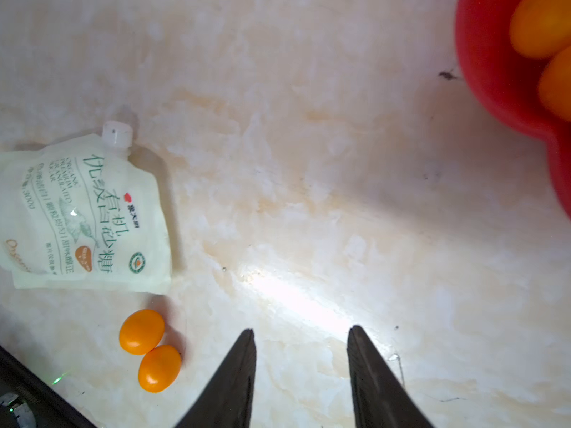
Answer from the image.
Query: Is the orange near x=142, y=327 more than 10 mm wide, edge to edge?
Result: yes
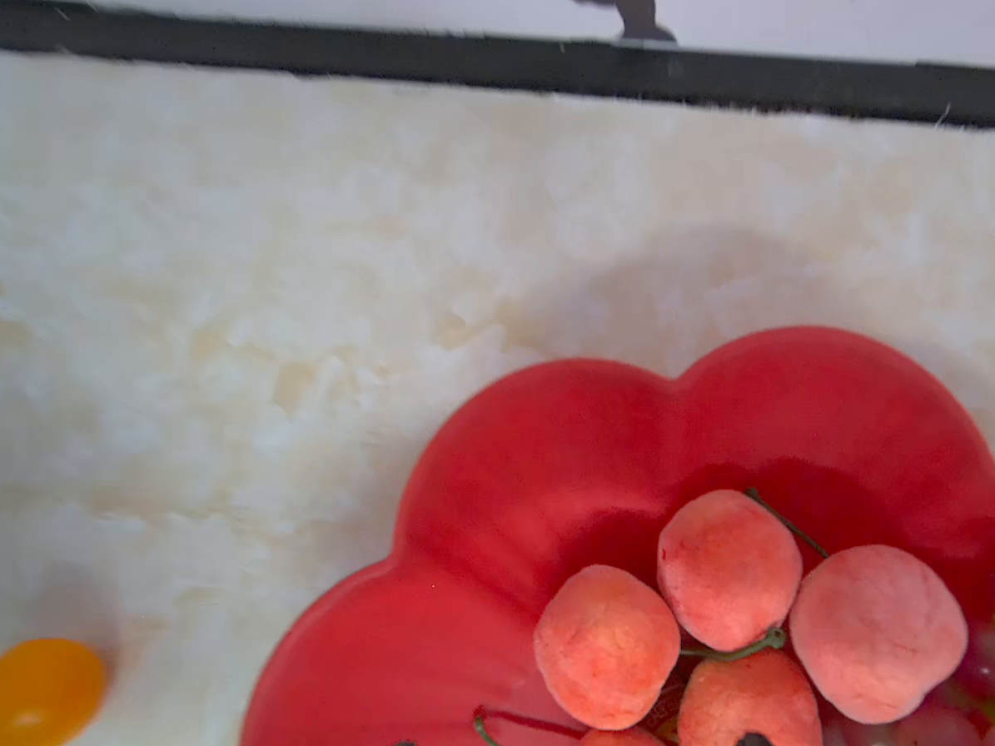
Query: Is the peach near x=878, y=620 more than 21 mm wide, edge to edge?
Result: yes
